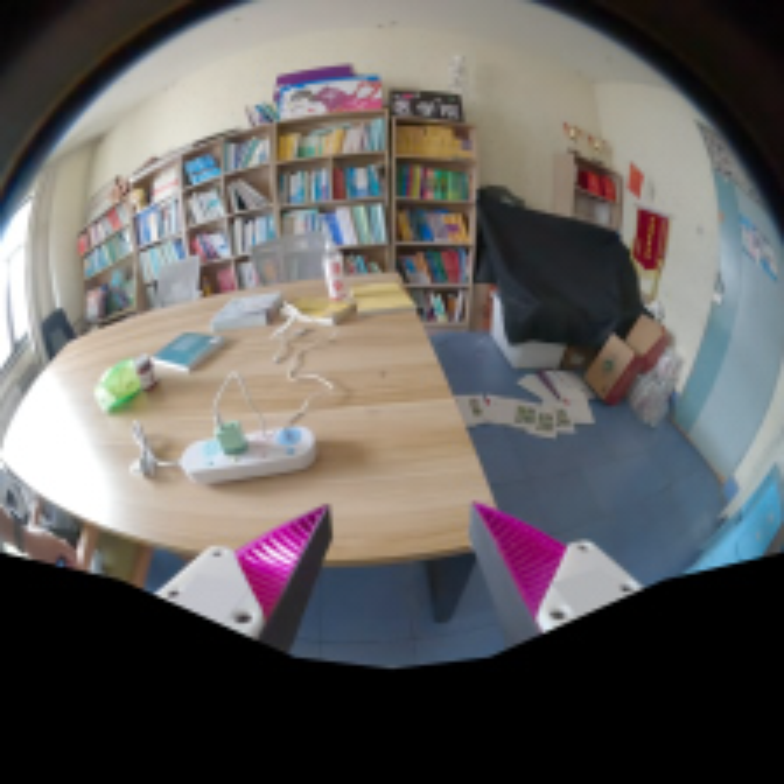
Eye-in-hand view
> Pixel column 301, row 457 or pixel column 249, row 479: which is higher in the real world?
Of pixel column 301, row 457 and pixel column 249, row 479, pixel column 301, row 457 is higher.
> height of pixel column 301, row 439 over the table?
Relative to the table, the height of pixel column 301, row 439 is 1.3 inches.
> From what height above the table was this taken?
The camera is 14.5 inches above the table.
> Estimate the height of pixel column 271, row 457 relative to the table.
Pixel column 271, row 457 is 1.3 inches above the table.
